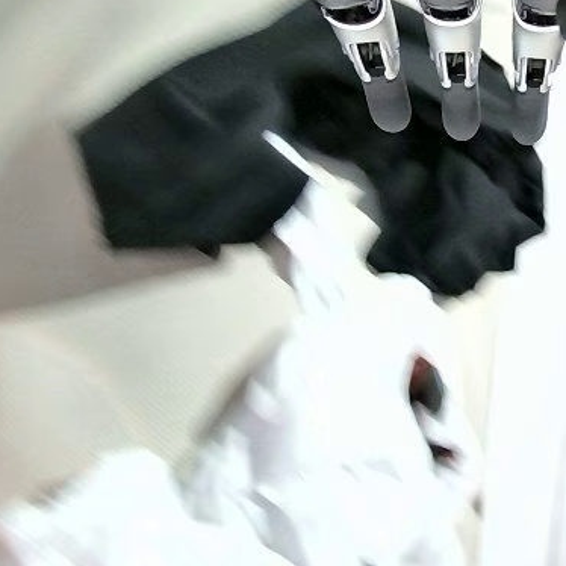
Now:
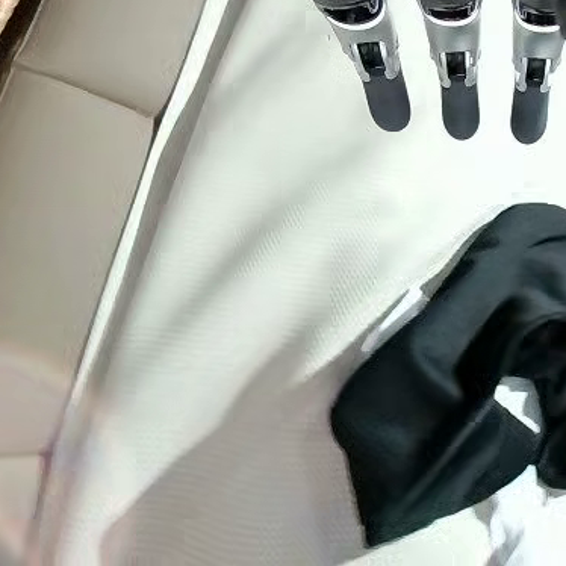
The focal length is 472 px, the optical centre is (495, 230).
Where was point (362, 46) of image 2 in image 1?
on the gripper
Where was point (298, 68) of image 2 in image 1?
out of view
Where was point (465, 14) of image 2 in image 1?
on the gripper
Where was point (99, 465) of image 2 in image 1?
out of view
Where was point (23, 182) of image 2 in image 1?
out of view
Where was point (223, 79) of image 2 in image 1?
out of view
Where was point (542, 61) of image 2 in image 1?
on the gripper
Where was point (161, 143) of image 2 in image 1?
out of view
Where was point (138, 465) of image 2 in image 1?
out of view
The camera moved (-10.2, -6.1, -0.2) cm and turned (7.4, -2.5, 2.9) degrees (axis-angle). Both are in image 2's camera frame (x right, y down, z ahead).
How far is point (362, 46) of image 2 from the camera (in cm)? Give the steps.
Match in image 1: it moves with the camera, so can't triangulate
Estimated depth: about 13.5 cm
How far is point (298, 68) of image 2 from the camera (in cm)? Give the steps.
Match in image 1: out of view, so can't triangulate
Estimated depth: about 33.0 cm
